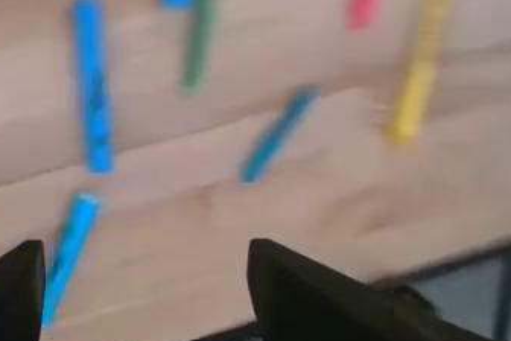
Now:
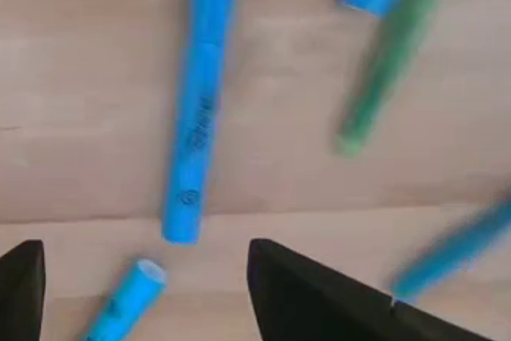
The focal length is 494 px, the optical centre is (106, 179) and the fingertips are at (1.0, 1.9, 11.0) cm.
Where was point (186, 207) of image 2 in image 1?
[101, 148]
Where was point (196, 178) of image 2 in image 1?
[103, 127]
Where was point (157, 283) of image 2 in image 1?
[94, 205]
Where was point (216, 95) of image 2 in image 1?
[104, 73]
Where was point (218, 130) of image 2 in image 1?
[111, 95]
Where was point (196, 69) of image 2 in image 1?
[87, 60]
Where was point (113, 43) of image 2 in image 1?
[30, 54]
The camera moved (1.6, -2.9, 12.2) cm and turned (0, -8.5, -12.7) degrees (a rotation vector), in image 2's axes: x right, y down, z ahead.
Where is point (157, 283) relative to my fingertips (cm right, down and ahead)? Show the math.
Same point in image 1: (94, 205)
Lens distortion: small
Corrected for the turn = (94, 205) rotated by (0, 8.5, 12.7) degrees = (162, 210)
Disparity in y = 210 − 283 = -73 px
Pixels from centre = 210 − 179 = 31 px
Depth = (focal length × move down − pixels from centre × move ahead) ÷ disparity = (494 × (-2.9) − 31 × 12.2) ÷ (-73) = (-1432.6 − 378.2) ÷ (-73) = -1810.8 ÷ (-73) = 24.8 cm
Right of the camera = (x − centre x) × depth ÷ focal length = (157 − 106) × 24.8 ÷ 494 = 2.6 cm
Down from the camera = (y − centre y) × depth ÷ focal length = (283 − 179) × 24.8 ÷ 494 = 5.2 cm
From the fingertips = (right, down, depth) − fingertips = (2.6, 5.2, 24.8) − (1.0, 1.9, 11.0) = (1.6, 3.3, 13.8) cm
Between the fingers? no
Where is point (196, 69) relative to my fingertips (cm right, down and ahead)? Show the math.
Same point in image 1: (87, 60)
Lens distortion: small
Corrected for the turn = (87, 60) rotated by (0, 8.5, 12.7) degrees = (187, 66)
Disparity in x = 187 − 196 = -9 px, too small to triangulate
Depth ≈ 21.0 cm
Right of the camera = (x − centre x) × depth ÷ focal length = (196 − 106) × 21.0 ÷ 494 = 3.8 cm
Down from the camera = (y − centre y) × depth ÷ focal length = (69 − 179) × 21.0 ÷ 494 = -4.7 cm
From the fingertips = (right, down, depth) − fingertips = (3.8, -4.7, 21.0) − (1.0, 1.9, 11.0) = (2.8, -6.6, 10.0) cm
Between the fingers? no
